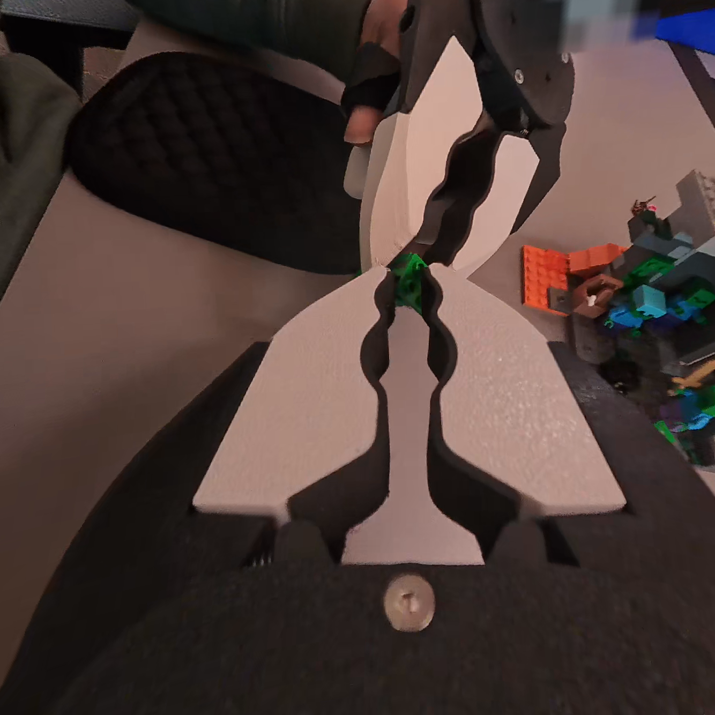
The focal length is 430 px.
depth to the green bricks at 410,278: 14.0 centimetres
more distant: the orange plate at 546,275 or the spot at 552,429: the orange plate at 546,275
sensor-to-spot at 71,119 distance: 23.4 centimetres
the spot at 325,343 depth: 9.6 centimetres
the spot at 691,417 vs the spot at 572,74 farther: the spot at 691,417
